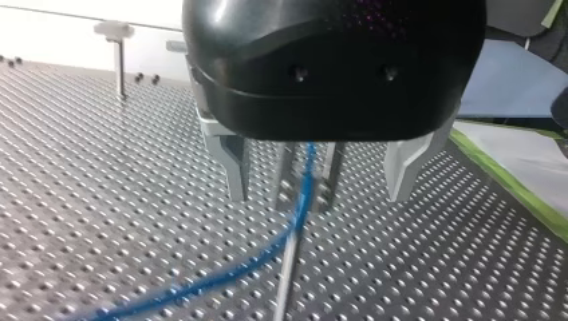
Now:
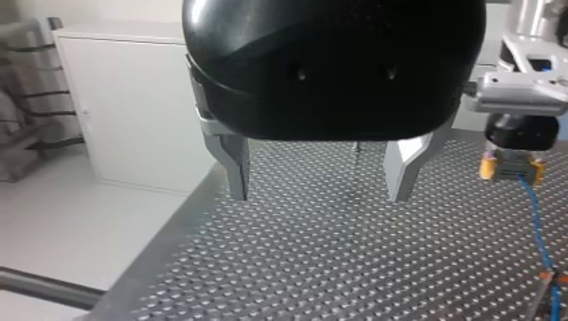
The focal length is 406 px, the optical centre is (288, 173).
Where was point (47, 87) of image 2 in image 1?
out of view
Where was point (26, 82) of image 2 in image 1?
out of view
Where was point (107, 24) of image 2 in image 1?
out of view
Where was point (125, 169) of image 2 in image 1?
out of view
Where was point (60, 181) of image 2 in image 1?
out of view
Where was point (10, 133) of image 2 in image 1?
out of view
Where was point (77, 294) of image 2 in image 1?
out of view
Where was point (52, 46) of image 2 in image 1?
out of view
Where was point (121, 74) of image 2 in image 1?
out of view
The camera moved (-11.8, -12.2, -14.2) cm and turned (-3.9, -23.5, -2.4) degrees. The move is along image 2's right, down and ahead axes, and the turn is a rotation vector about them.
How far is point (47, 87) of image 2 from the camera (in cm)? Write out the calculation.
Same point in image 1: out of view, so can't triangulate
Depth by eye: about 204.6 cm
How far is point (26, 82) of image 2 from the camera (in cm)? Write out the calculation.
Same point in image 1: out of view, so can't triangulate
Depth by eye: about 204.6 cm
